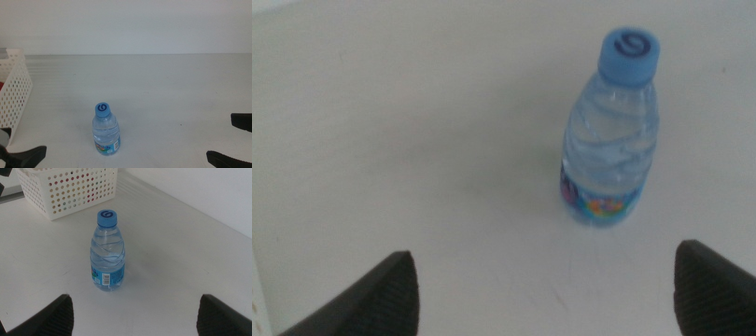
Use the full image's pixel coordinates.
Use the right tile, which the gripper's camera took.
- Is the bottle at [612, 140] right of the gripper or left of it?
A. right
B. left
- A
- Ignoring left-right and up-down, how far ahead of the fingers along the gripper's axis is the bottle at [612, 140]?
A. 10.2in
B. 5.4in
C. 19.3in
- B
